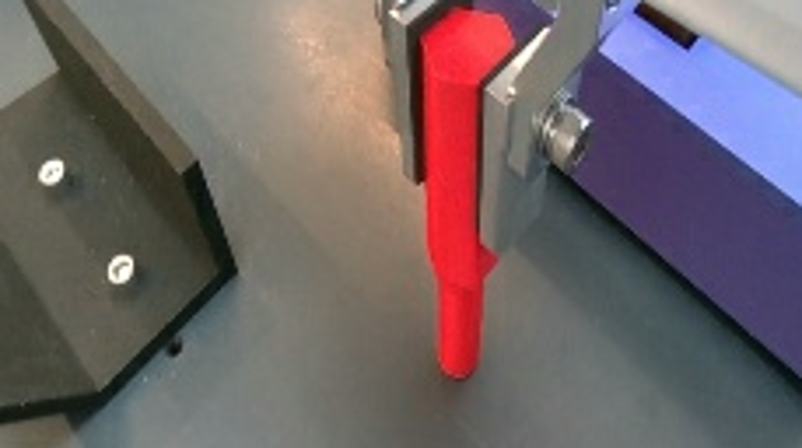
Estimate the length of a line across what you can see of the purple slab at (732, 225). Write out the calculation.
Actual size ≈ 4.3 cm
Endpoints: (689, 277), (768, 184)
Size in pixels = sqrt((768 - 689)^2 + (277 - 184)^2) = 122 px
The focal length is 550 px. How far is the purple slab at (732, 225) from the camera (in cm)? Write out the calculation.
Distance = focal length * actual size / size in pixels = 550 * 4.3 / 122 = 19.4 cm
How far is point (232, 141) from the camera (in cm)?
23.8
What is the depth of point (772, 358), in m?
0.21
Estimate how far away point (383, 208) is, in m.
0.23
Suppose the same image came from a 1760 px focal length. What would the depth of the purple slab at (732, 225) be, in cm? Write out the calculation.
Distance = focal length * actual size / size in pixels = 1760 * 4.3 / 122 = 62.0 cm
